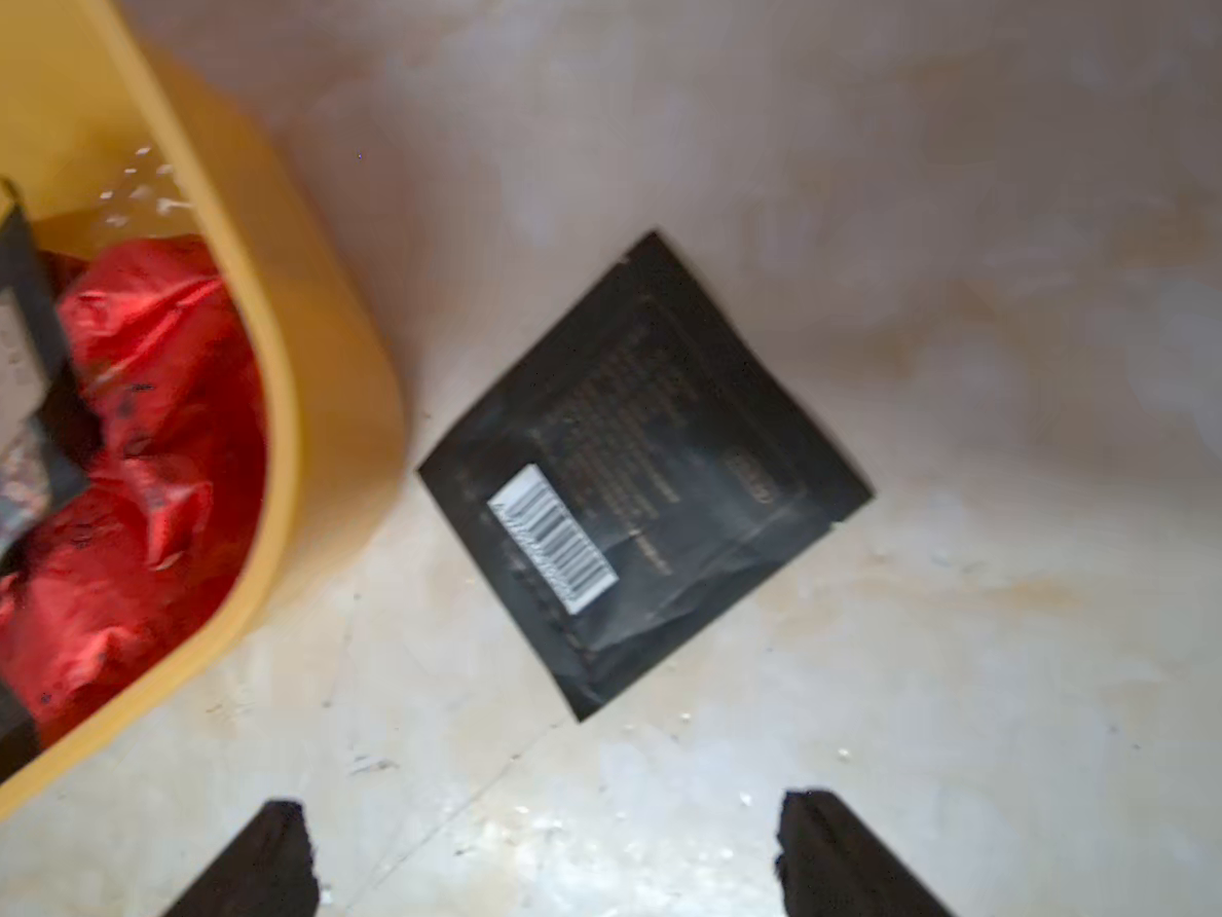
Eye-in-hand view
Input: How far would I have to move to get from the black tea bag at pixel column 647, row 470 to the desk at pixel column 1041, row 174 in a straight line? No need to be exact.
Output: 0.10 m.
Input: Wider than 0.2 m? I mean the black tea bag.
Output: No.
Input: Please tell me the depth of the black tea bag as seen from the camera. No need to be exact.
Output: 0.17 m.
